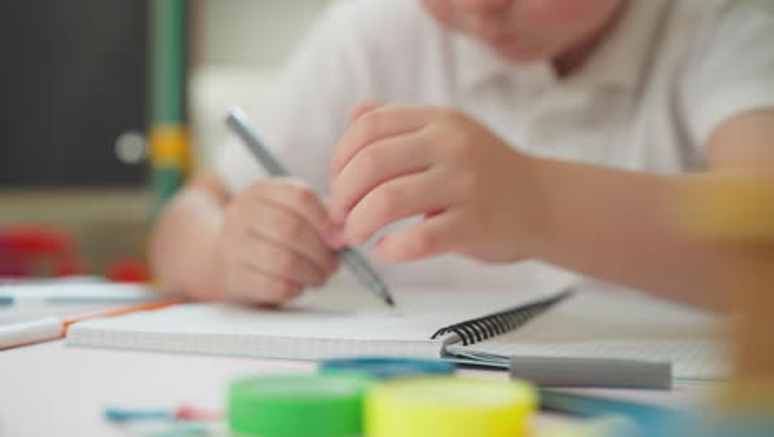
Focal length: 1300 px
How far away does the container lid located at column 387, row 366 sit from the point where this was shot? Approx. 49cm.
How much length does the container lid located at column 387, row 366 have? Approx. 5cm.
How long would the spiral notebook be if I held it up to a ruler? Approx. 31cm.
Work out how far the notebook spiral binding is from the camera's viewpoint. Approx. 63cm.
